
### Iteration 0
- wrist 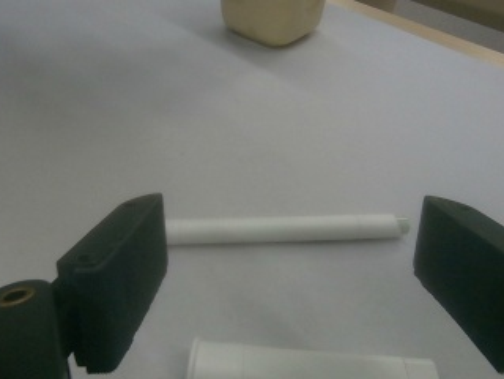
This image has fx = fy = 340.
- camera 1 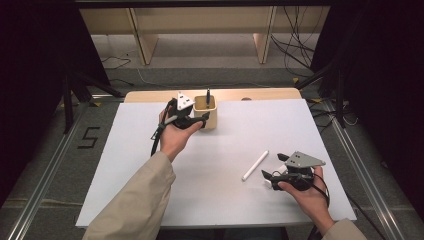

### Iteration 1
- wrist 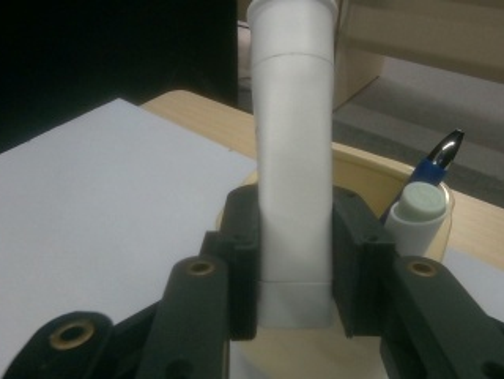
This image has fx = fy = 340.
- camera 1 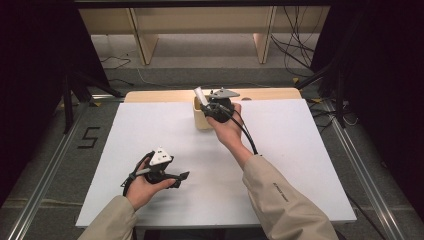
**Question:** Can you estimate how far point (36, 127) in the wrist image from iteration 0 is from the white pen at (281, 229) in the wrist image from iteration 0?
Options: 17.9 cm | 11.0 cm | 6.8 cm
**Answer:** 17.9 cm

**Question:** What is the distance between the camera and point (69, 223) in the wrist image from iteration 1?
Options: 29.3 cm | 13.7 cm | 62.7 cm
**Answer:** 29.3 cm

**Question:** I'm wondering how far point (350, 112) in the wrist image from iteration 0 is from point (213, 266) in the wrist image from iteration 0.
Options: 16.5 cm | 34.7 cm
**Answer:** 16.5 cm

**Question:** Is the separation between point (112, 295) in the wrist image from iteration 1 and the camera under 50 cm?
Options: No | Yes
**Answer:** Yes

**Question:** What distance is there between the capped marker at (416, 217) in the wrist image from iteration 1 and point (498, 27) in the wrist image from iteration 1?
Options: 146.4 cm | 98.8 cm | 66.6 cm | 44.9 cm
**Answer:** 146.4 cm

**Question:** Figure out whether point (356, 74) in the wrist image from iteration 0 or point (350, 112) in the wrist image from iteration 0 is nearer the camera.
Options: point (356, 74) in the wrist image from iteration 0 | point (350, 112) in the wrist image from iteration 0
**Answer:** point (350, 112) in the wrist image from iteration 0

